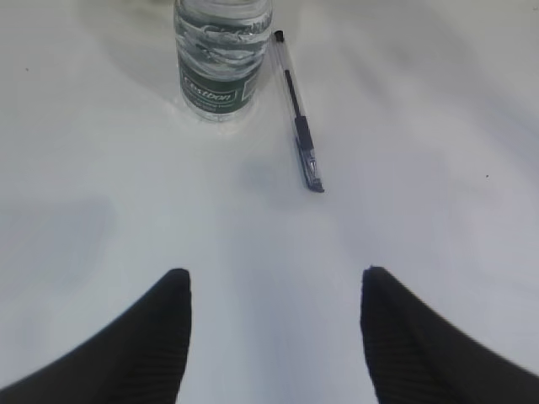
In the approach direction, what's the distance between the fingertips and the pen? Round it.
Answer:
~0.24 m.
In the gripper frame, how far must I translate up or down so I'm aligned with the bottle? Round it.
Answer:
Up by 0.07 m.
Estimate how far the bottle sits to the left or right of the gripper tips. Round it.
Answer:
Left by 0.03 m.
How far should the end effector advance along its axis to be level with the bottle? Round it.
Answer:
~0.15 m.
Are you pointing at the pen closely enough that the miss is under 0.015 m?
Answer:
Nope.
